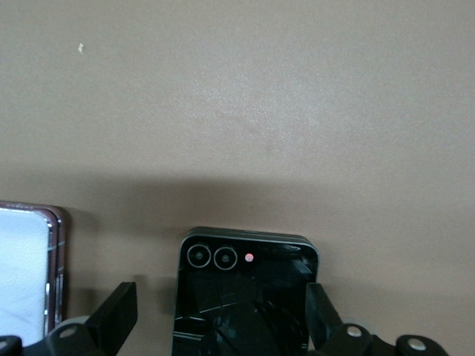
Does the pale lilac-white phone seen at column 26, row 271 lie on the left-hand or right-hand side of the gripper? Left.
